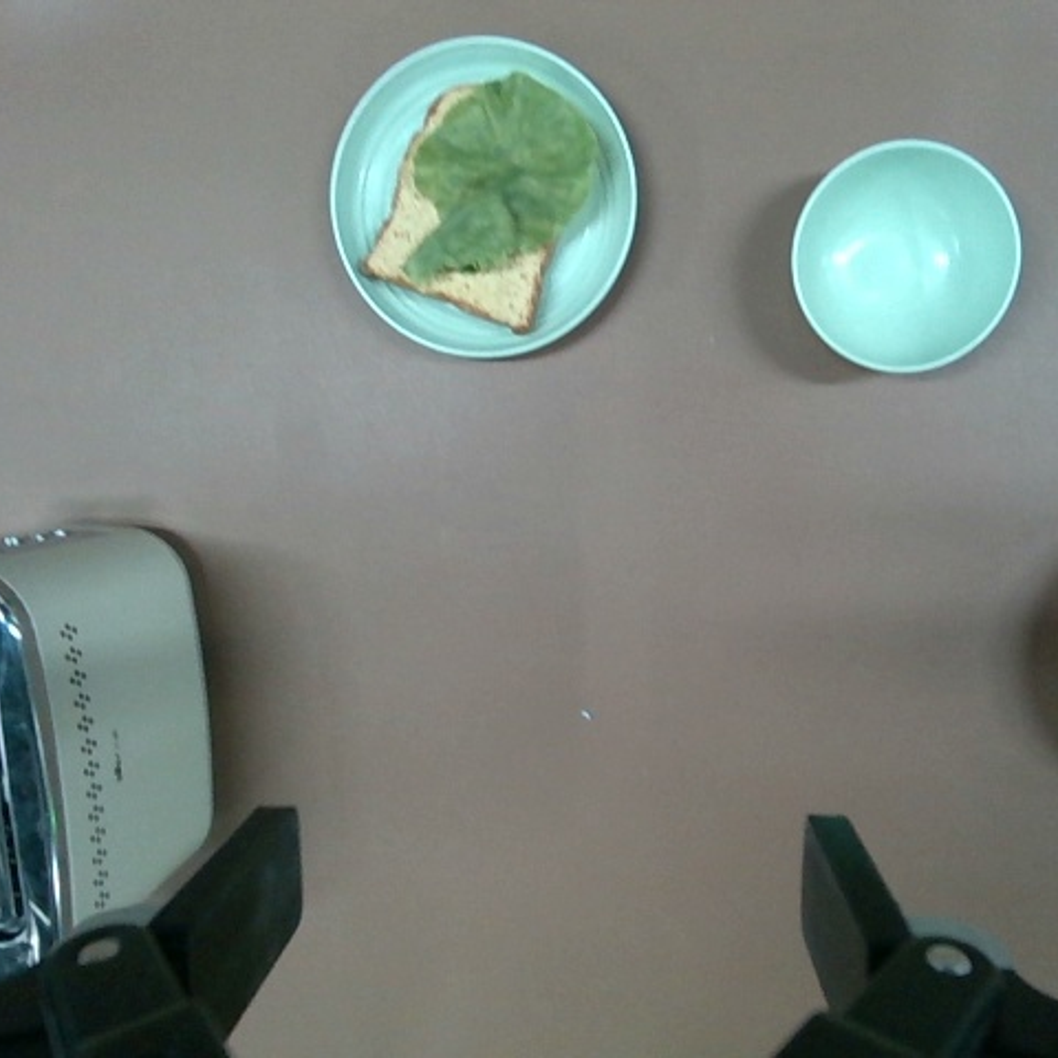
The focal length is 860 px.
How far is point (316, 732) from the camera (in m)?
0.620
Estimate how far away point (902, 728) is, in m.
0.596
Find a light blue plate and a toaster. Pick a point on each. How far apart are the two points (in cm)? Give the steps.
Light blue plate: pixel (591, 252), depth: about 55.8 cm
Toaster: pixel (54, 761), depth: about 45.2 cm
Gap across the image: about 41.9 cm
Depth gap = 55.8 - 45.2 = 10.6 cm
Distance = sqrt(gap across the image^2 + depth gap^2) = sqrt(41.9^2 + 10.6^2) = 43.2 cm
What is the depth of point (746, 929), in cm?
62.0
